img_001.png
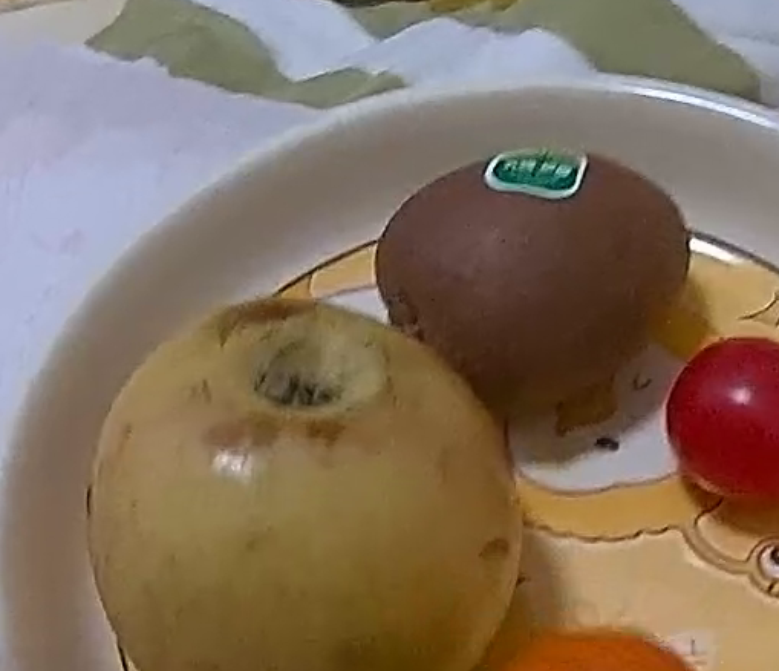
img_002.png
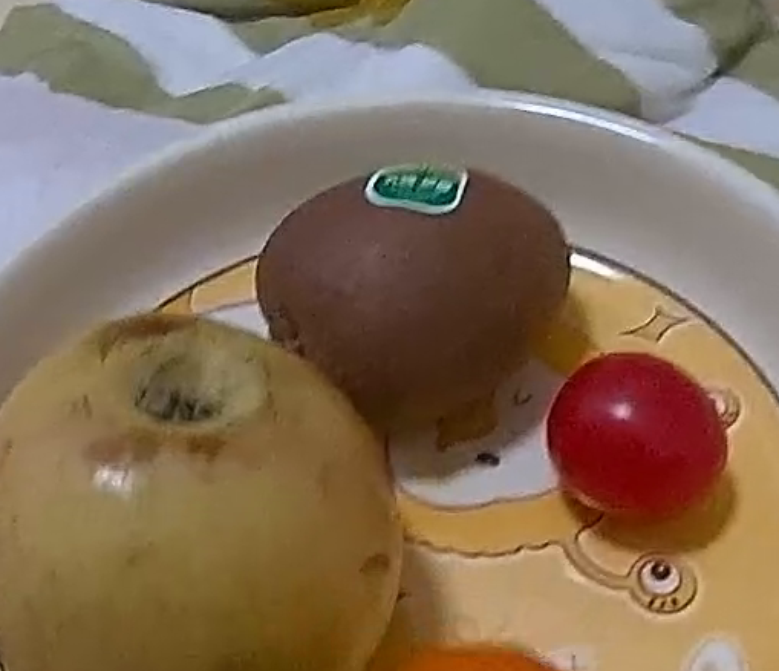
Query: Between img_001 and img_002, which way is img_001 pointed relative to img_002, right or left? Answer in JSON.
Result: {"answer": "left"}
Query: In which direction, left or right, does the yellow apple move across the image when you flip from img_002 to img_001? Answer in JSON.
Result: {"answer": "right"}
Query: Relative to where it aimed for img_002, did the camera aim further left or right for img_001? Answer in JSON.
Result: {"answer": "left"}
